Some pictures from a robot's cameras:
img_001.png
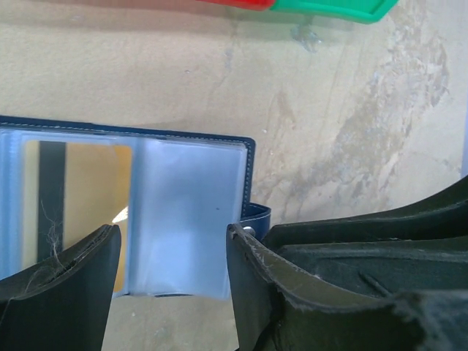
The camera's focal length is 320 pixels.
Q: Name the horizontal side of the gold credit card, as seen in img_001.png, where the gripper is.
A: Right
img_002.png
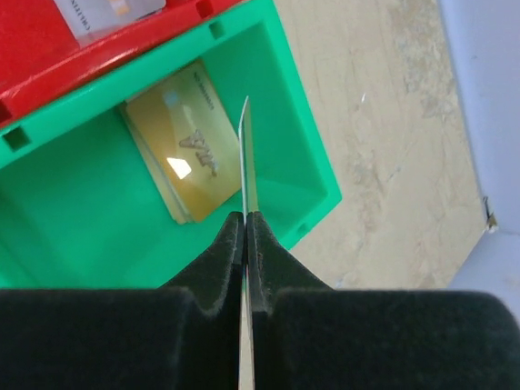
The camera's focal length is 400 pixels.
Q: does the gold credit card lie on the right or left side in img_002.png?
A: Left
